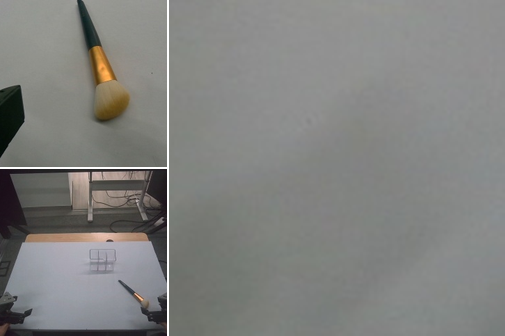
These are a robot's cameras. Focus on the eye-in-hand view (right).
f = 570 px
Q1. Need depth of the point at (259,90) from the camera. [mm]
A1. Its depth is about 165 millimetres.

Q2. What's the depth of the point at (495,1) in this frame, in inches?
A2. Roughly 7.6 inches from the viewpoint.

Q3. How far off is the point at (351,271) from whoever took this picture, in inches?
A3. Roughly 6.0 inches.

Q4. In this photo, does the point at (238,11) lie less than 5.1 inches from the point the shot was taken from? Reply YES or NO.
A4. NO.

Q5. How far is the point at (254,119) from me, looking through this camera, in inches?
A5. About 6.3 inches.

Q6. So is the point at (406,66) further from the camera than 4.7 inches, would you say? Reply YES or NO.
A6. YES.

